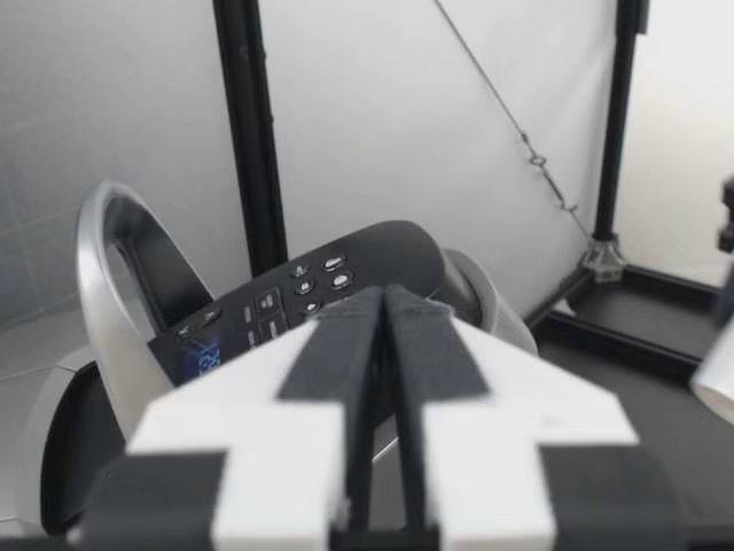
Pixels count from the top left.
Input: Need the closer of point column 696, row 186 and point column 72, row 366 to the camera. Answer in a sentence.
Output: Point column 696, row 186 and point column 72, row 366 differ in depth, and the closer of them is point column 72, row 366.
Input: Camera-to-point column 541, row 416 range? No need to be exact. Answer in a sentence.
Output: The photo places point column 541, row 416 at a depth of 3 inches.
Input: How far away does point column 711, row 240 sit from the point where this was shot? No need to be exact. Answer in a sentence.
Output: Point column 711, row 240 sits 35 inches from the camera.
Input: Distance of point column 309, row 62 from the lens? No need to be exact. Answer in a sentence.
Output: Relative to the camera, point column 309, row 62 sits at a depth of 19 inches.
